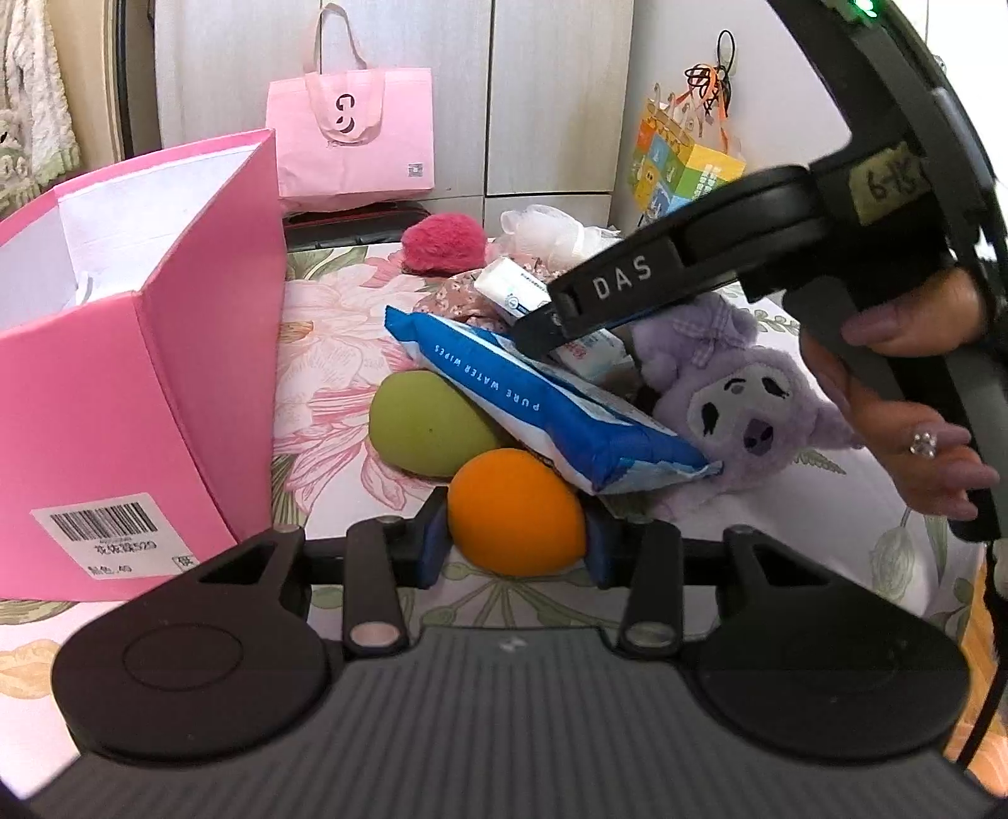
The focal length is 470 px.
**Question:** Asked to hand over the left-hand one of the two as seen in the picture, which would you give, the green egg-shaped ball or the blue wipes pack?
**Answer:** the green egg-shaped ball

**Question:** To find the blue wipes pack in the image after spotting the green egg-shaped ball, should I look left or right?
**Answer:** right

